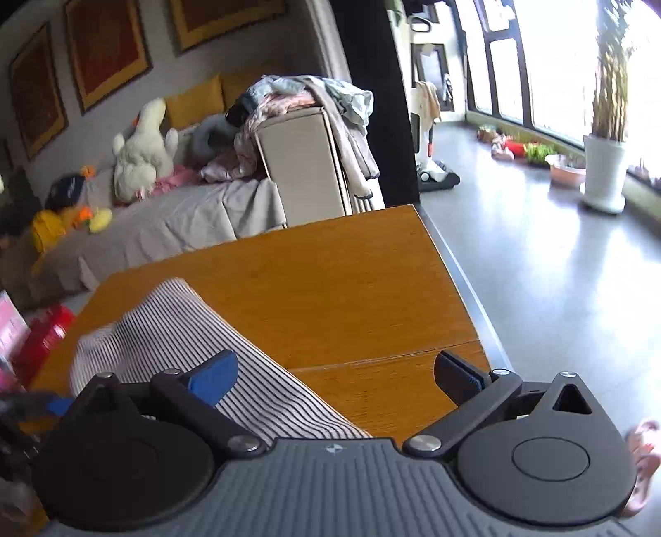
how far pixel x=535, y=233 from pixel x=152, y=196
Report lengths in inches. About 72.2 inches
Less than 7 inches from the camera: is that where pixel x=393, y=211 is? No
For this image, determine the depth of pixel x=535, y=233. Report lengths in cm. About 117.4 centimeters
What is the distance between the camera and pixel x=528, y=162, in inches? About 75.6 inches
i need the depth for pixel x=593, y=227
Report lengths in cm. About 110.0 centimeters
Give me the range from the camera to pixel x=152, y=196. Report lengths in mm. About 1296 millimeters
